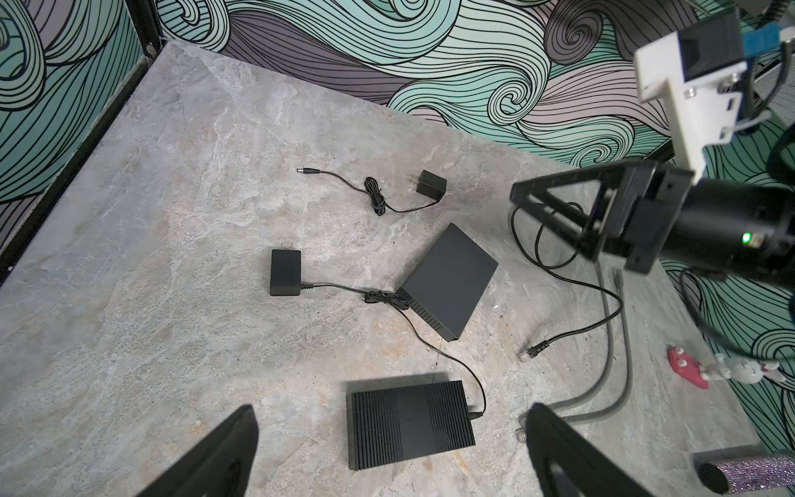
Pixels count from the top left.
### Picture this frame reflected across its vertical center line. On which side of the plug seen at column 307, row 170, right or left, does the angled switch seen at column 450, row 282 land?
left

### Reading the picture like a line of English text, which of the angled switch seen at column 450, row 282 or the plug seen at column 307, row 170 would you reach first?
the plug

